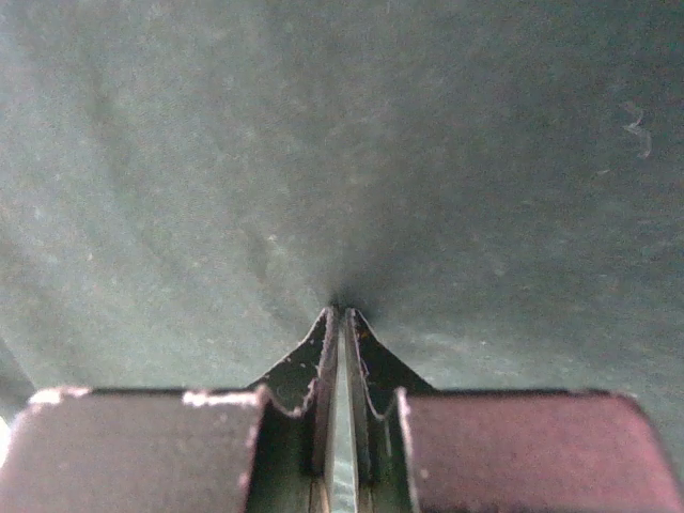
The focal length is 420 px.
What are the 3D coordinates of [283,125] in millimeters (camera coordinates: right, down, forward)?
(-16, -35, 109)

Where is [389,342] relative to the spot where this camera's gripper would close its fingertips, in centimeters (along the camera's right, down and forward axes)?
(1.8, 1.0, 0.5)

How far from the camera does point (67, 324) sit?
0.237 m

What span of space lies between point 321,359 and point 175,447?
6.5 centimetres

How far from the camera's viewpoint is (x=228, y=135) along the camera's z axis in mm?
116

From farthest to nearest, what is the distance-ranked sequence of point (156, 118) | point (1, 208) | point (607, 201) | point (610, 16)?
point (1, 208) > point (156, 118) > point (607, 201) > point (610, 16)

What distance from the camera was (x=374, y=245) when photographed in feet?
0.412

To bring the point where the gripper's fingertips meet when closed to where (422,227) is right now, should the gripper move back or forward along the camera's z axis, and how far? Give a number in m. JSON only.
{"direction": "back", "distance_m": 0.033}

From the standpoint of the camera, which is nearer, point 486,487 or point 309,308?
point 486,487

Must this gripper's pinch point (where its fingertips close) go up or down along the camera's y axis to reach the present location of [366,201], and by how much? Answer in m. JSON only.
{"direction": "up", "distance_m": 0.036}

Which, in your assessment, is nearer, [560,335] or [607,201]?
[607,201]

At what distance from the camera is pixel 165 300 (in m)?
0.185

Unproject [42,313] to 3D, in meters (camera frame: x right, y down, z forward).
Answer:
(-0.174, 0.030, 0.237)

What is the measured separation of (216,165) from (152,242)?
5.4cm

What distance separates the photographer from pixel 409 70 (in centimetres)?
9.0

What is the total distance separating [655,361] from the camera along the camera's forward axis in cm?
12.0

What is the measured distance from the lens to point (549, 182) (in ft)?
0.316

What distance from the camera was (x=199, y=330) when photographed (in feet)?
0.630

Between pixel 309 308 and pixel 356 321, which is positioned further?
pixel 309 308

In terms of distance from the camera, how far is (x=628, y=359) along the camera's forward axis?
0.123 metres

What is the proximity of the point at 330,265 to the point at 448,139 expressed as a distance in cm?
5.8

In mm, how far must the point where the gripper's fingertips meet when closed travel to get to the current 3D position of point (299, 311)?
19

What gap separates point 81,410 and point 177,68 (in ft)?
0.326

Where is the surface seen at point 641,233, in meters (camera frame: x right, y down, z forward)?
(0.069, -0.006, 0.097)

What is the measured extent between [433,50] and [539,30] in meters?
0.020

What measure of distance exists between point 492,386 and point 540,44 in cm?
11.4

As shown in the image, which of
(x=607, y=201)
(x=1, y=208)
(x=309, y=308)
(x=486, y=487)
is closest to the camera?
(x=486, y=487)
